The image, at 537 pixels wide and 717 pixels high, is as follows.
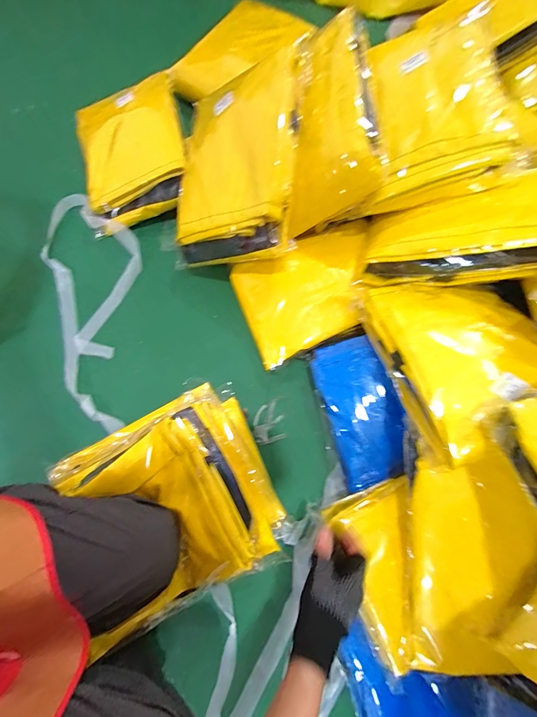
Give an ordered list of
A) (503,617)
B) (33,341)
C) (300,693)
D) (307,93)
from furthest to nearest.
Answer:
1. (33,341)
2. (307,93)
3. (503,617)
4. (300,693)

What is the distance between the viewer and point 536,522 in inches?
16.12

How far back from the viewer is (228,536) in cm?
42.6

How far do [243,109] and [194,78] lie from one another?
32.4 centimetres

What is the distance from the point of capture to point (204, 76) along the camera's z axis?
779mm

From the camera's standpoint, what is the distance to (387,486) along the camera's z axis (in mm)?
549

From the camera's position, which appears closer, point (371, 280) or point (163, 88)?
point (371, 280)

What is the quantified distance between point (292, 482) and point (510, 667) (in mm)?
379

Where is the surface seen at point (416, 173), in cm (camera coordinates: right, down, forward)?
(24.2, -30.0, 54.3)

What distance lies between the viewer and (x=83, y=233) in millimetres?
778

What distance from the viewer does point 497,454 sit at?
1.348 feet

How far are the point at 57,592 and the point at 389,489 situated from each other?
470 millimetres

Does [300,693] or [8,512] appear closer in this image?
[300,693]

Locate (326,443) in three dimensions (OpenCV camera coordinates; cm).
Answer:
(11.3, 16.6, 64.1)

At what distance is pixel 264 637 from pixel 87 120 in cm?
113.6

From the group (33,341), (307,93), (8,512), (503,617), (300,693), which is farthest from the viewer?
(33,341)

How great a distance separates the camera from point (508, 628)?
0.415 m

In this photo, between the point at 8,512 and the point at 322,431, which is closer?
the point at 8,512

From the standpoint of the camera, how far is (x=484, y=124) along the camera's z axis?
19.91 inches

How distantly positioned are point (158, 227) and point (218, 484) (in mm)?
606

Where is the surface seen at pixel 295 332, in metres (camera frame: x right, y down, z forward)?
(0.051, -0.049, 0.637)

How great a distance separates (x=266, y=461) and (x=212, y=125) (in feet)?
2.090

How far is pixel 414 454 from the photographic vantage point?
0.487 m
